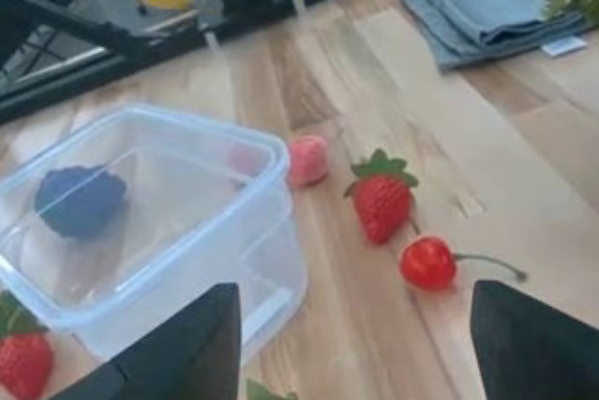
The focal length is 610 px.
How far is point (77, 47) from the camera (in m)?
0.737
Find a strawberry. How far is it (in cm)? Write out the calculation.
Location: (379, 193)
Edge pixels: (364, 163), (401, 224)
Apparent size = √((401 − 364)² + (224 − 163)²) = 71 px
Actual size ≈ 3.8 cm
Distance from the camera = focal length × actual size ÷ apparent size = 610 × 3.8 ÷ 71 = 32.6 cm
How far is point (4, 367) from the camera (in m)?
0.303
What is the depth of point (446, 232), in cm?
31.1
